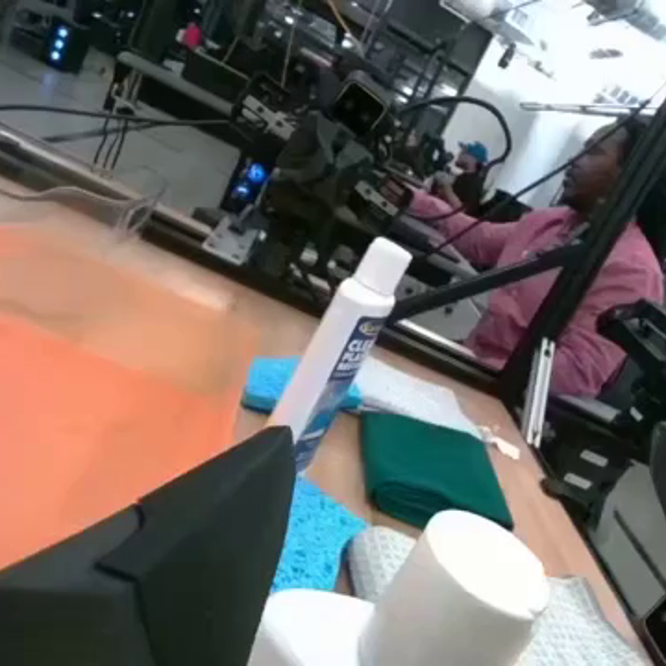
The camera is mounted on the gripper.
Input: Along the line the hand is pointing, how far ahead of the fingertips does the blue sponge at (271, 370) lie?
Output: About 395 millimeters along the axis.
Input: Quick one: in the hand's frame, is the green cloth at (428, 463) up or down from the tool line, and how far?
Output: The up/down offset of the green cloth at (428, 463) from the tool axis, in the gripper frame, is 204 millimeters down.
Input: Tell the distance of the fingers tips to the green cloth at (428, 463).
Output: About 384 millimeters.
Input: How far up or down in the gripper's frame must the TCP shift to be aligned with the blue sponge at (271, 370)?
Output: In gripper coordinates, the vertical correction needed to align with the blue sponge at (271, 370) is 153 millimeters down.
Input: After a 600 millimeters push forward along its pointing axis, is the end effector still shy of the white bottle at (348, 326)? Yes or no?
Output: no
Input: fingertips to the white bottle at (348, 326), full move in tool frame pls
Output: Move the gripper 50 millimeters left, 60 millimeters down and 243 millimeters forward.
